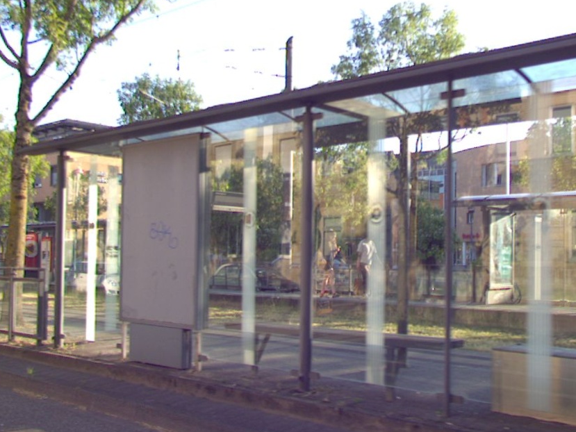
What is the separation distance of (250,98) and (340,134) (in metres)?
1.38

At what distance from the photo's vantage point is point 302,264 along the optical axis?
565 centimetres

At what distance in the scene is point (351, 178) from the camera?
34523mm

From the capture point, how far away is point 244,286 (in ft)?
20.3

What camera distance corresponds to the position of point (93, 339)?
941 centimetres

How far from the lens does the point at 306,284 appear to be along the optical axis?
18.5 feet

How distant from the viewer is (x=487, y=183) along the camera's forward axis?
242ft

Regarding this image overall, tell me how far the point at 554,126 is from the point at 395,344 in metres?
7.42

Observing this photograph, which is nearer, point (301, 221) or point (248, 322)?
point (301, 221)

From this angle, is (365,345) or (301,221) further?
(365,345)

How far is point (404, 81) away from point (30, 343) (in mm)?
6336

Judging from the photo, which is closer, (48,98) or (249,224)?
(249,224)

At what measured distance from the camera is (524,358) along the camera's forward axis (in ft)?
31.5

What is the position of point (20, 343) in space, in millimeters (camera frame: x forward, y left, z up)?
(9020, 3399, -1589)

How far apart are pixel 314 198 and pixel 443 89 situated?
1425mm

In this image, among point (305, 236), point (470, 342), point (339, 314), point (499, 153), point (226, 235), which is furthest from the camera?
point (499, 153)

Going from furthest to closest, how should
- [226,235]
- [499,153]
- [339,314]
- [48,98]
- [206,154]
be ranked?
[499,153] → [226,235] → [339,314] → [48,98] → [206,154]

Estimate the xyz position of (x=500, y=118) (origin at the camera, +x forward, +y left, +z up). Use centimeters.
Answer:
(636, -198, 88)

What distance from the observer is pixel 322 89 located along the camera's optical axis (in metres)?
5.35

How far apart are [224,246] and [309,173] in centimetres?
5862

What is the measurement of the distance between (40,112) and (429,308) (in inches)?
359

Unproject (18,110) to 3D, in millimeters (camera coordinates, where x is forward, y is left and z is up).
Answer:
(10877, 4088, 1551)

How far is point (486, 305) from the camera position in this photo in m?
16.2
